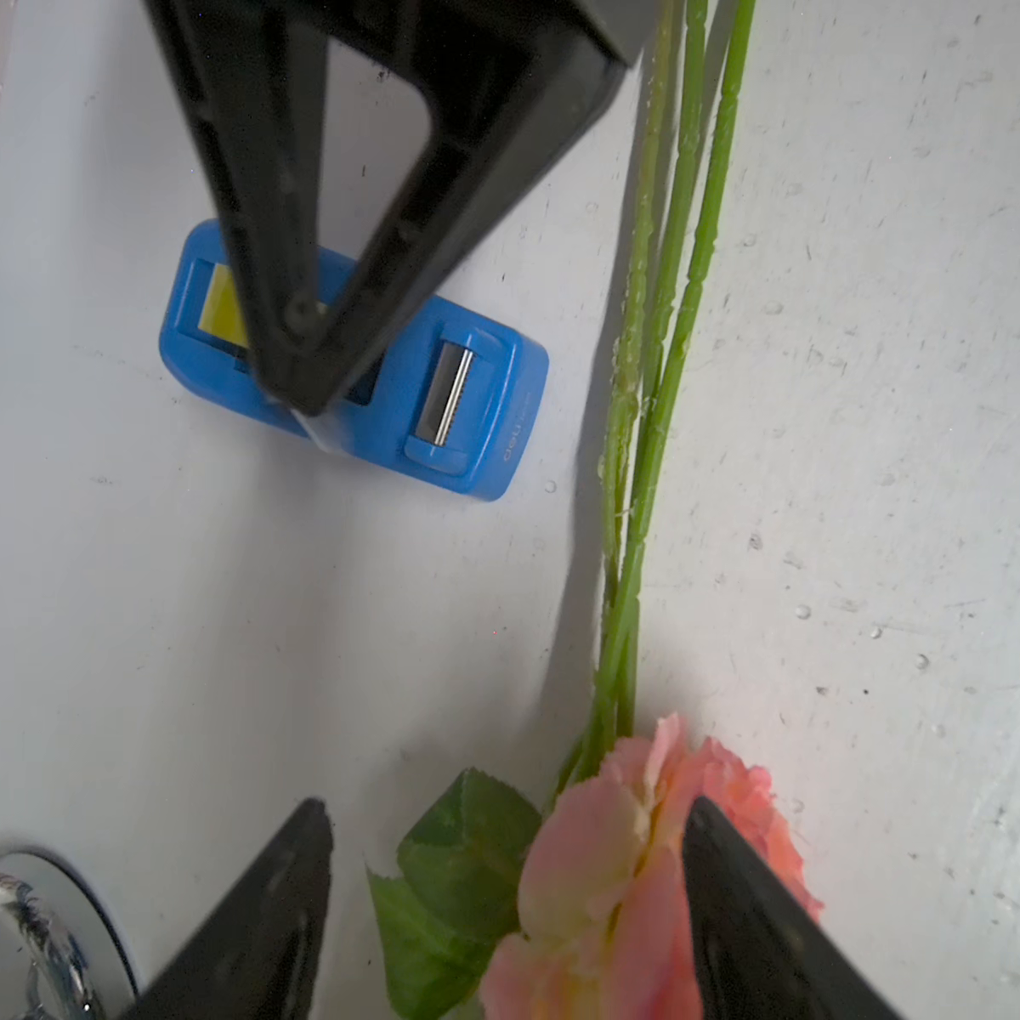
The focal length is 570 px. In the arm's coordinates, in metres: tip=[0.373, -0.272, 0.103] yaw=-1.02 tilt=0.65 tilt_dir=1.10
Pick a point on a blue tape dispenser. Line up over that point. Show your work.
Blue tape dispenser: at (439, 412)
Spot straight below the gripper: (589, 716)
Error right in the image ≈ -0.035 m
Error up in the image ≈ 0.077 m
Image right, in the arm's axes = (cos(yaw), sin(yaw)) = (cos(-1.02), sin(-1.02)) = (0.523, -0.852)
Image up, in the arm's axes = (-sin(yaw), cos(yaw)) = (0.852, 0.523)
Move = error right · image right + error up · image up = -0.035 · (0.523, -0.852) + 0.077 · (0.852, 0.523) = (0.047, 0.070) m
Target = tip + move = (0.373, -0.272) + (0.047, 0.070) = (0.420, -0.202) m
Distance to move = √(0.047² + 0.070²) = 0.084 m
Lined up already (within 0.02 m)? 0.084 ≥ 0.02, so no
